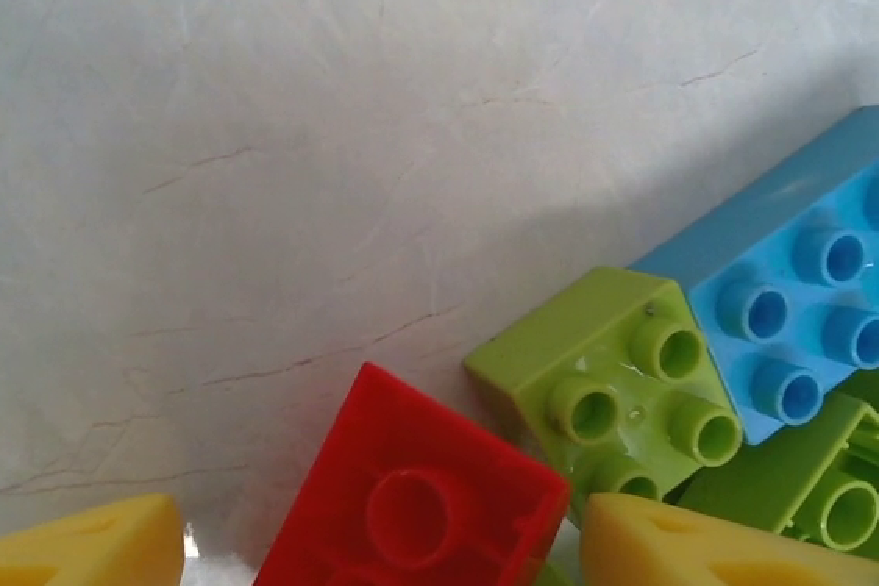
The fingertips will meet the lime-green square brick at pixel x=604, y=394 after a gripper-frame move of three centimetres to the right, two centimetres up and one centimetre forward.
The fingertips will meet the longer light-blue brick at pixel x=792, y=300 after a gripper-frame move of seven centimetres to the right, three centimetres up and two centimetres forward.
